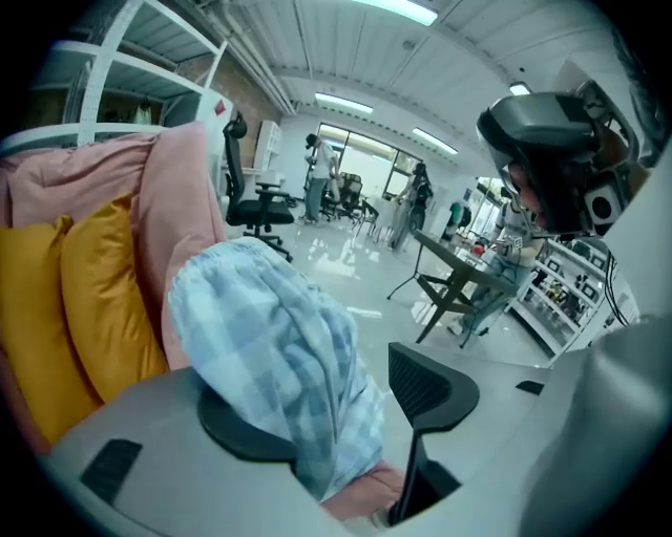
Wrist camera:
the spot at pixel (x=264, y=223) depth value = 3.8 feet
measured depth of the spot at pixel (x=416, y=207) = 7.7 feet
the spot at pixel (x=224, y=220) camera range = 3.4 feet
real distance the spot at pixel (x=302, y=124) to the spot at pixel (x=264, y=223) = 14.5 feet
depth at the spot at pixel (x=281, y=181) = 13.0 feet
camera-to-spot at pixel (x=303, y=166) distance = 13.4 feet
